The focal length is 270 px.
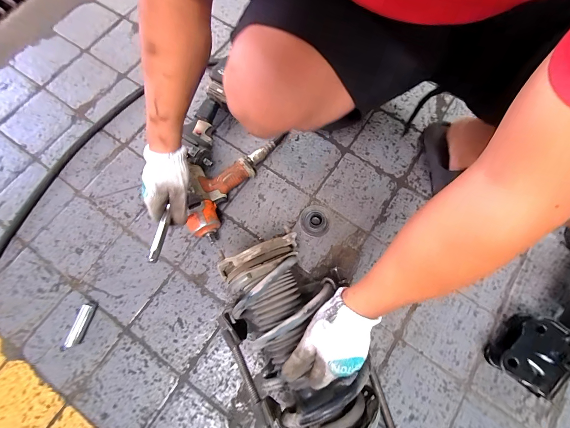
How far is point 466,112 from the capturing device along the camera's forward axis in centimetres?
70.2

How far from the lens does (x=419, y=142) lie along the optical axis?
67.7 centimetres

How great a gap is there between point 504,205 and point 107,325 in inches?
27.40

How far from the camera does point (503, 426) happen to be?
0.51 meters

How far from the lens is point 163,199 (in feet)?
1.47

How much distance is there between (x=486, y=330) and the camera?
0.56 metres

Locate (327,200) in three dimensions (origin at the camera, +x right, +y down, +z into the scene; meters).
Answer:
(0.100, -0.032, 0.634)

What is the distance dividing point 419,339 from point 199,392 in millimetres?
453

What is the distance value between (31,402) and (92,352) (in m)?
0.14

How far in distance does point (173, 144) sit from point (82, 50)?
60.7 cm

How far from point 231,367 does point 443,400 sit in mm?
418

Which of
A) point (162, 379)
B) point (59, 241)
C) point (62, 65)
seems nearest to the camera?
point (162, 379)

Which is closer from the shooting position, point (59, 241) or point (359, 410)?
point (359, 410)

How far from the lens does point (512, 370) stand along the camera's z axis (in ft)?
1.62

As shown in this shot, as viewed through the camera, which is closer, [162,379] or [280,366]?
[280,366]

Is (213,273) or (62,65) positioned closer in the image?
(213,273)

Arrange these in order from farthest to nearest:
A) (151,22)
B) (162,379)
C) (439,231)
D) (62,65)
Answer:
(62,65) > (162,379) > (151,22) > (439,231)

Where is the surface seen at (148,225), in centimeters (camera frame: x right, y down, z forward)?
(-31.7, 2.7, 62.1)

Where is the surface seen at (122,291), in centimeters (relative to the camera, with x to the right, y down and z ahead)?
(-35.3, 16.9, 58.4)

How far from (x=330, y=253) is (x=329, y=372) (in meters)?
0.28

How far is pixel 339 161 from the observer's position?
0.66m

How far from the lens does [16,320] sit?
0.58 metres

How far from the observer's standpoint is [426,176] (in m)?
0.65
